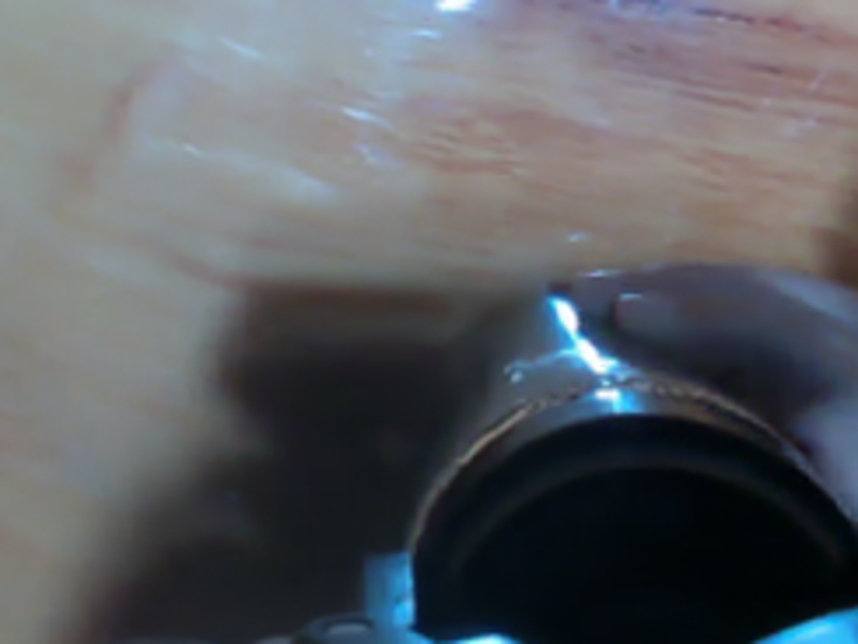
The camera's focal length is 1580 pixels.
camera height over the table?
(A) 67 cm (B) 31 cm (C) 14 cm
B
